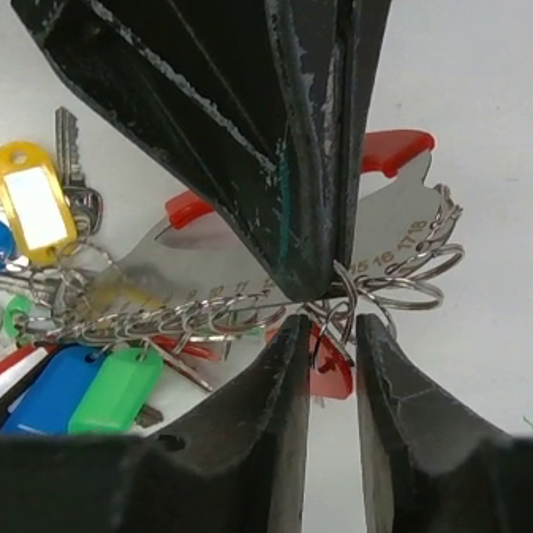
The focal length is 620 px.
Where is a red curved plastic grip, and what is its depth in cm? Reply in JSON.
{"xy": [393, 149], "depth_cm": 18.9}
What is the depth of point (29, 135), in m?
0.240
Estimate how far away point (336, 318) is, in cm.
14.8
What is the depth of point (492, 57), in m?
0.325
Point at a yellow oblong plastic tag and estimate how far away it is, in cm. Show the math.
Position in the image: (27, 182)
Edge pixels: (11, 142), (56, 262)
Size in pixels = √((56 − 11)² + (262 − 142)²) = 128 px
True size ≈ 4.9 cm
Depth = focal length × true size ÷ size in pixels = 620 × 4.9 ÷ 128 = 23.7 cm
